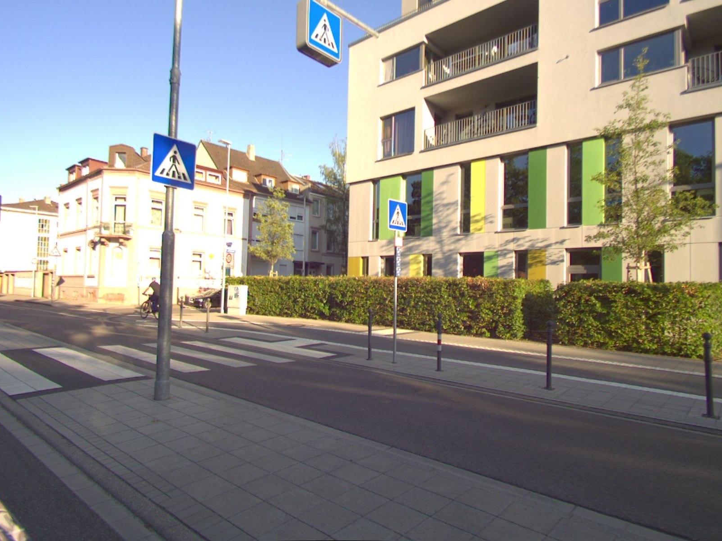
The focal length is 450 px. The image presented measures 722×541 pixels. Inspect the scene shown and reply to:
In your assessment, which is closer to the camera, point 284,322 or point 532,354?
point 532,354

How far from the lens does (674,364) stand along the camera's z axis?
9641 millimetres

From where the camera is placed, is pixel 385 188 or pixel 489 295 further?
pixel 385 188

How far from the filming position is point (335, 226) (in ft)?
172

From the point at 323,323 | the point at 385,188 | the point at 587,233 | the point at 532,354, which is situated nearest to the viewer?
the point at 532,354

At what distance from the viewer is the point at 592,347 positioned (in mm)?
12097

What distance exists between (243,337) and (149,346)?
114 inches

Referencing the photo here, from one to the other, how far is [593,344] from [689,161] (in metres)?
8.81

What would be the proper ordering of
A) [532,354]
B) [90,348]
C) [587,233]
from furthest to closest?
[587,233]
[532,354]
[90,348]

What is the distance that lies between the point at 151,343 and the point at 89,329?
4257mm

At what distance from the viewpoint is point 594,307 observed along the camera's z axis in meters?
11.9

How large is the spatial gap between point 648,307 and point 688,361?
1.48 meters

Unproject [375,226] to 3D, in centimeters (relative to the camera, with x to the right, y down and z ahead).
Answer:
(70, -212, 2265)

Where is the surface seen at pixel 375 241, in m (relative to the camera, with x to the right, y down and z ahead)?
(0.68, -1.35, 22.01)

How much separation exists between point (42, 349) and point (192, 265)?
2768cm

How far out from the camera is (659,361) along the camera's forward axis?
10.1m

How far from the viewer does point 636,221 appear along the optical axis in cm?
1513

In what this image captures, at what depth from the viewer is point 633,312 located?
37.3ft

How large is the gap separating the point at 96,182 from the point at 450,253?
27.4 metres

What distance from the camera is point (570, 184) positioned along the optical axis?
16709mm

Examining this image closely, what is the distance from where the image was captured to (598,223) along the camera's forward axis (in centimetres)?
1586

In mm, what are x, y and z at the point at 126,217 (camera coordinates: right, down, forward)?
(-20764, -4583, 38628)

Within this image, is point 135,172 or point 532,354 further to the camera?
point 135,172
